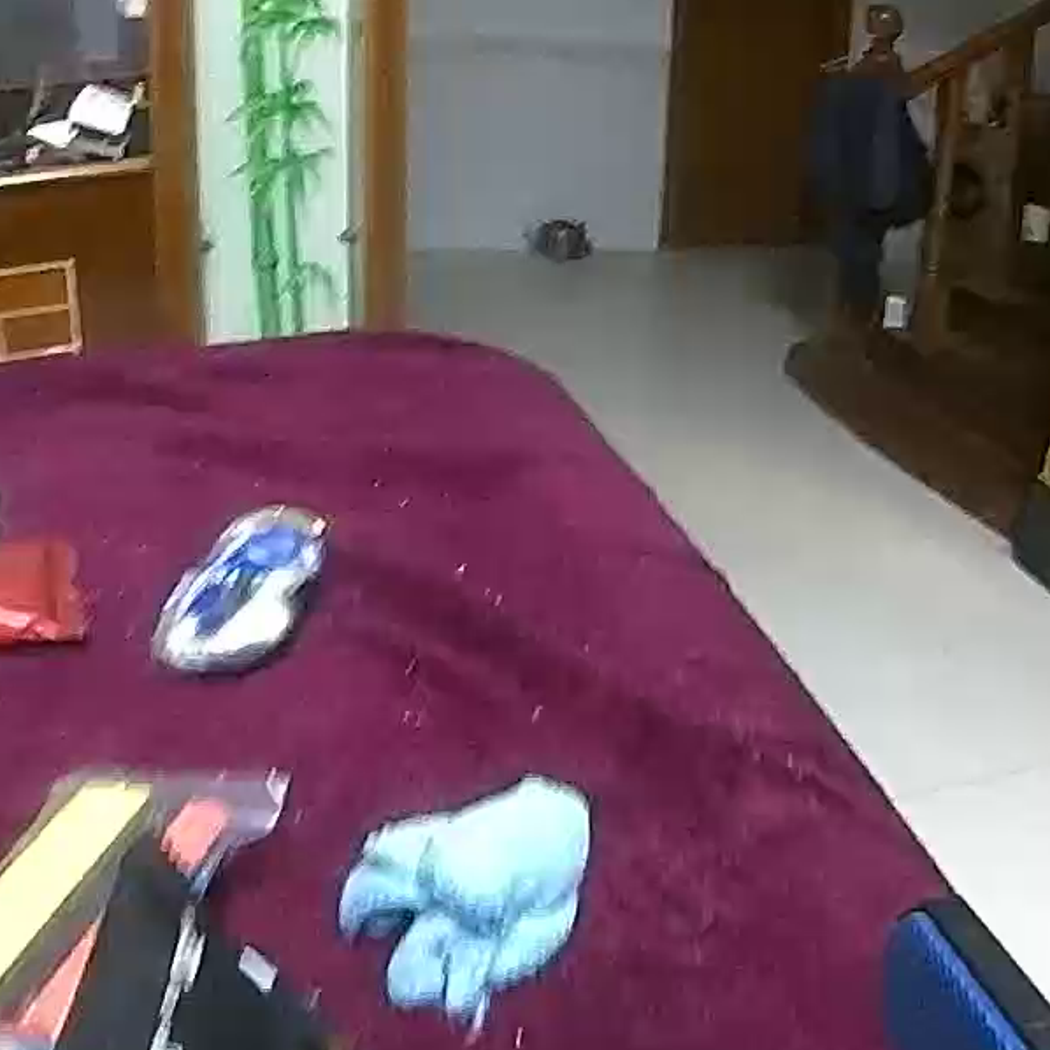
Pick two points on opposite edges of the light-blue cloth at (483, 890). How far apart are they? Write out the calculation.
Actual size ≈ 6.0 cm
Edges: (388, 955), (590, 818)
Size in pixels = √((590 - 388)² + (955 - 818)²) = 244 px
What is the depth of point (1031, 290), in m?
2.777
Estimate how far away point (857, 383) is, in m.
2.912
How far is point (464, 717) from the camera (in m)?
0.370
